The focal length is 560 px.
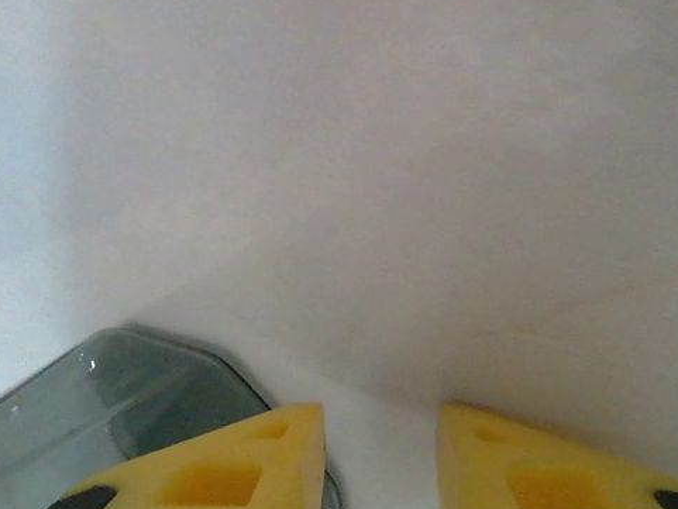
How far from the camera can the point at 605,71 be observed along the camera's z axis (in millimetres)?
59

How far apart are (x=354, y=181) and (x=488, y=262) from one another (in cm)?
2.4

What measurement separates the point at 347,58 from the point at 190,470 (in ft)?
0.193

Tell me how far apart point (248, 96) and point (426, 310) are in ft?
0.147

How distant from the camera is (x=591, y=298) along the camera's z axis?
70 millimetres

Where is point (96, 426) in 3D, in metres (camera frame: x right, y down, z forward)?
(-0.049, 0.035, 0.117)

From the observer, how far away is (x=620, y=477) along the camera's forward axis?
0.065 m

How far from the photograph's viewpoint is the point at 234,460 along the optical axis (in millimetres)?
73

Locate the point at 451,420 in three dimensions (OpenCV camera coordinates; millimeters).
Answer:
(17, 25, 83)

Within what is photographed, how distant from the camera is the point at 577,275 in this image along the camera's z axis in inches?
2.76

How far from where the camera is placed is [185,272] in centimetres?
11.9

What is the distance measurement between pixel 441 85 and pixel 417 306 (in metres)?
0.034

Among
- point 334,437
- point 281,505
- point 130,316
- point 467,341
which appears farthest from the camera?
point 130,316

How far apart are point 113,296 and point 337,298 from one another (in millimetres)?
70

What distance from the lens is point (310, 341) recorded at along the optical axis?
0.343 feet

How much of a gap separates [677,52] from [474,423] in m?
0.055

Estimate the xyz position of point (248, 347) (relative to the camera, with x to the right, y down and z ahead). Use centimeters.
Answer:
(-1.8, 1.9, 11.6)

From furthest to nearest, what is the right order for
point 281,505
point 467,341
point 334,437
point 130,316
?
point 130,316 > point 334,437 > point 467,341 > point 281,505

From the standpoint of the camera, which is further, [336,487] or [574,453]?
[336,487]

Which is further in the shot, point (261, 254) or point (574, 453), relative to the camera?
point (261, 254)

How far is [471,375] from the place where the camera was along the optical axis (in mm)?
86

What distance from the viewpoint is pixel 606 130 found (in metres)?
0.061

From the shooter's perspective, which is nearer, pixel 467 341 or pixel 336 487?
pixel 467 341
